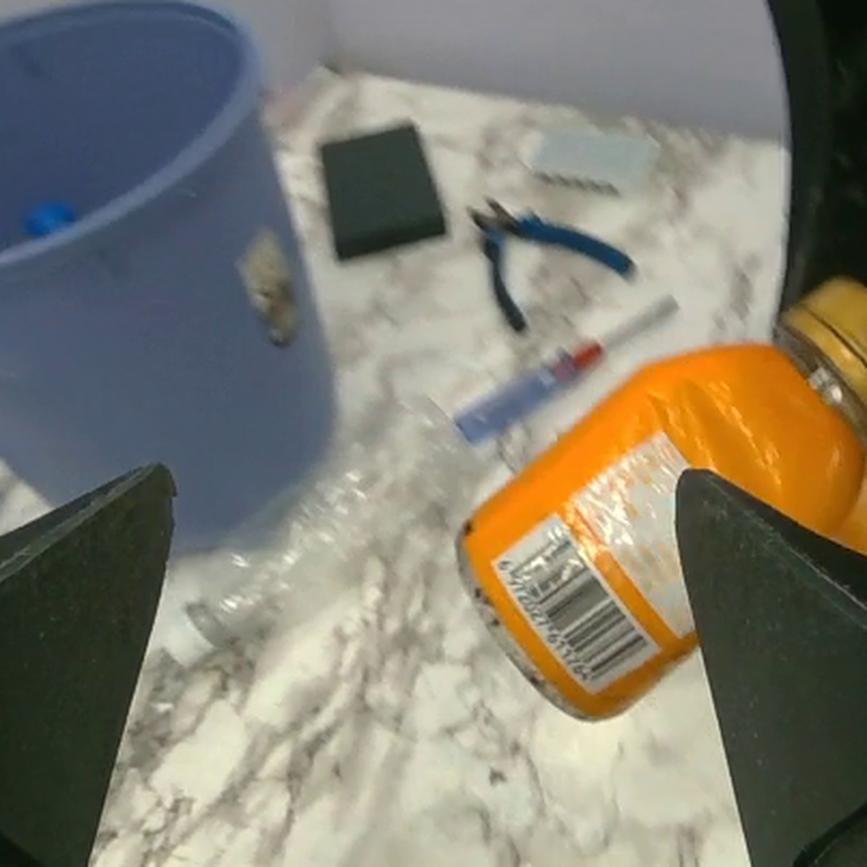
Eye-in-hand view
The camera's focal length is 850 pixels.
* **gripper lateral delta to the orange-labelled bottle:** 31 mm to the right
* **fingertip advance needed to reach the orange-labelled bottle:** 11 mm
